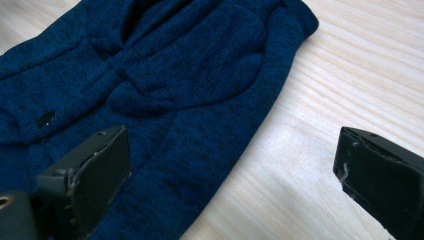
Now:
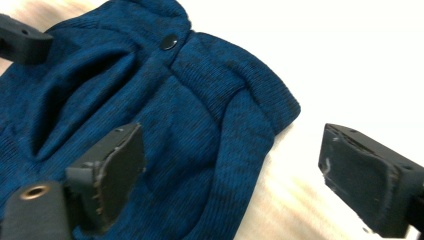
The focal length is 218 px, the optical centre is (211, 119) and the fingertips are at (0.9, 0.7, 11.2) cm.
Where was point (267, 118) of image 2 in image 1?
[298, 21]
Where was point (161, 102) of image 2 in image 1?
[222, 11]
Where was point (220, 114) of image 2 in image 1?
[265, 18]
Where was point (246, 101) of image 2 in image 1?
[284, 11]
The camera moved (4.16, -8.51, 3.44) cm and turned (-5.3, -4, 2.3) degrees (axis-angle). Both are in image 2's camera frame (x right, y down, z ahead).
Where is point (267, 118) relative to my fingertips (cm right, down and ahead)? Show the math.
In image 1: (298, 21)
Lens distortion: small
With the camera's turn undone = (298, 21) rotated by (5.3, 4, -2.3) degrees = (316, -12)
Parallax in y = -12 − 118 = -130 px
Pixels from centre = -12 − 119 = -131 px
Depth = (focal length × move down − pixels from centre × move ahead) / parallax = (218 × (-8.51) − (-131) × 3.44) / (-130) = (-1855.18 − (-450.64)) / (-130) = -1404.54 / (-130) = 10.8 cm
Right of the camera = (x − centre x) × depth / focal length = (267 − 211) × 10.8 / 218 = 2.8 cm
Down from the camera = (y − centre y) × depth / focal length = (118 − 119) × 10.8 / 218 = 0.0 cm
From the fingertips = (right, down, depth) − fingertips = (2.8, 0.0, 10.8) − (0.9, 0.7, 11.2) = (1.9, -0.7, -0.4) cm
If I closed now, would that point be between the fingertips? yes
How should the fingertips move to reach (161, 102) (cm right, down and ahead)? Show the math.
In image 1: (222, 11)
Lens distortion: small
With the camera's turn undone = (222, 11) rotated by (5.3, 4, -2.3) degrees = (233, -17)
Parallax in y = -17 − 102 = -119 px
Pixels from centre = -17 − 119 = -136 px
Depth = (focal length × move down − pixels from centre × move ahead) / parallax = (218 × (-8.51) − (-136) × 3.44) / (-119) = (-1855.18 − (-467.84)) / (-119) = -1387.34 / (-119) = 11.7 cm
Right of the camera = (x − centre x) × depth / focal length = (161 − 211) × 11.7 / 218 = -2.7 cm
Down from the camera = (y − centre y) × depth / focal length = (102 − 119) × 11.7 / 218 = -0.9 cm
From the fingertips = (right, down, depth) − fingertips = (-2.7, -0.9, 11.7) − (0.9, 0.7, 11.2) = (-3.6, -1.6, 0.5) cm
If I closed now, would that point be between the fingertips? maybe
